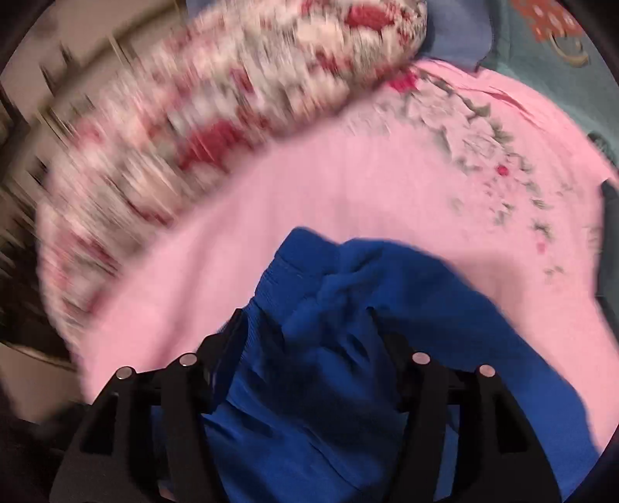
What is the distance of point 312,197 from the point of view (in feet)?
0.735

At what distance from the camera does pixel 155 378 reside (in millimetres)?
66

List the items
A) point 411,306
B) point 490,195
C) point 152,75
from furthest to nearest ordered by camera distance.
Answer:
point 152,75 → point 490,195 → point 411,306

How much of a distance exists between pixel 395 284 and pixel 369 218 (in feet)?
0.247

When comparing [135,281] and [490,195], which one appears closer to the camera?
[490,195]

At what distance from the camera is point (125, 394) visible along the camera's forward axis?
5.0 cm

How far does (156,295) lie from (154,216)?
0.092 metres

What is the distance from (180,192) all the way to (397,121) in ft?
0.884

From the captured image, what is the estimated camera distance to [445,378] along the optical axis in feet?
0.206

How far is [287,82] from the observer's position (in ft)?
0.733

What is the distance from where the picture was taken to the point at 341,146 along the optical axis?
0.807 feet

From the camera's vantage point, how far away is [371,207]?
20.2 centimetres

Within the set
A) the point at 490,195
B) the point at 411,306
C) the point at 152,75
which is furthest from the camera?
the point at 152,75

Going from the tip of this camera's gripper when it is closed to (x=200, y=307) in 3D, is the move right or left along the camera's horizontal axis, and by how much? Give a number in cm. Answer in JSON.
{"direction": "left", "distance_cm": 9.8}

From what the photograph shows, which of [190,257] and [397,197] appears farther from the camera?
[190,257]

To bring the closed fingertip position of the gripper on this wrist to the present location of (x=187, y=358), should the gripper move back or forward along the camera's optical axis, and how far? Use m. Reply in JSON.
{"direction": "back", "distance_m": 0.056}

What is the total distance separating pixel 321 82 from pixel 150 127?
0.211 m

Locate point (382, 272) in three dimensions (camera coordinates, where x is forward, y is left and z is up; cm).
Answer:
(14.7, -4.9, -1.3)

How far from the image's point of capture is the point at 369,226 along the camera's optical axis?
19.5 cm

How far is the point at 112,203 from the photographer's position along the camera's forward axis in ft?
0.645

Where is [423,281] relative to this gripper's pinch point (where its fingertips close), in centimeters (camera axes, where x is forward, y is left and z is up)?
(0.9, -7.3, 1.9)

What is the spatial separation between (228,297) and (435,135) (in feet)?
0.910

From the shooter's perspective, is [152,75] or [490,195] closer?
[490,195]

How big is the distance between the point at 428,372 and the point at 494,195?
19.6 centimetres

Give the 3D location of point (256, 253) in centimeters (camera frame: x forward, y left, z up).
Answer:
(21.2, 4.5, -0.1)

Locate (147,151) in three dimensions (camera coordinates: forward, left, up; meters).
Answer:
(0.199, 0.173, 0.111)

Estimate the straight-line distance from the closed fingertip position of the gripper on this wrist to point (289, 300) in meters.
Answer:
0.032
